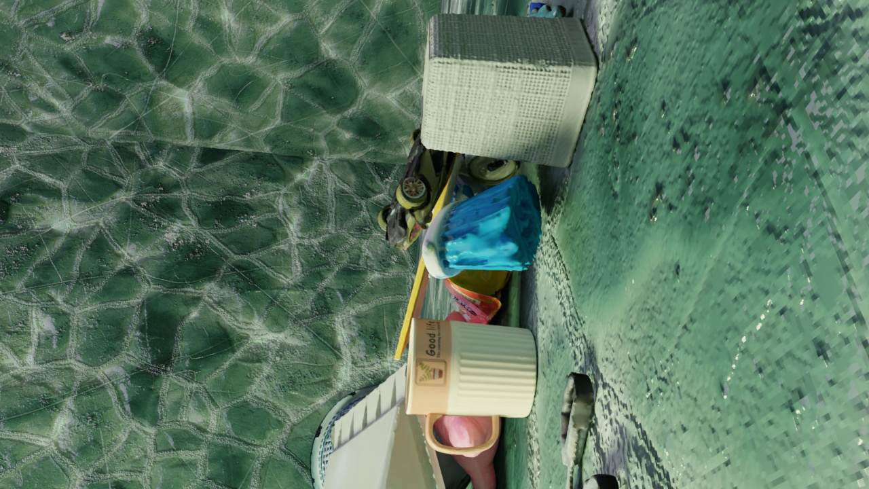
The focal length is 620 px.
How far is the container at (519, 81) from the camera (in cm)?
47.2
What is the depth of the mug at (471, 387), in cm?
54.6
